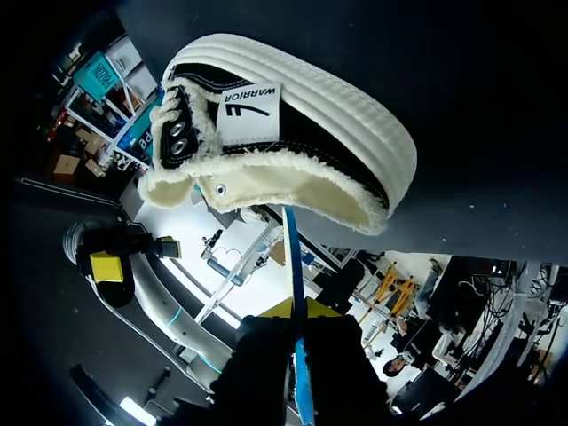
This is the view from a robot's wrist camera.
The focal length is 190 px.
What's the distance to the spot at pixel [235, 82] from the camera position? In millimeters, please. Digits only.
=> 81
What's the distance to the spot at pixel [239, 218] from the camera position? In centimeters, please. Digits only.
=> 299.6
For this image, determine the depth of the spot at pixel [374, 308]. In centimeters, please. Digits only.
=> 263.7
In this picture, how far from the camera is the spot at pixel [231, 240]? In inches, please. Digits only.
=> 114.2
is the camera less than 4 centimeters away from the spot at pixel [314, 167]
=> no
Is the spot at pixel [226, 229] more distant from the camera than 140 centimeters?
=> yes
